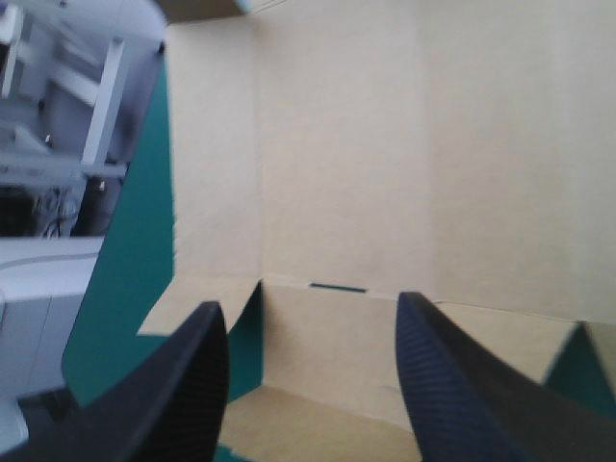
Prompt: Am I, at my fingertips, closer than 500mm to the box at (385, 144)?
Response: Yes.

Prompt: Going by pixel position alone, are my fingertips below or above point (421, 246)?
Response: Below.

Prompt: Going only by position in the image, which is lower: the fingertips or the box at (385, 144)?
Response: The fingertips.

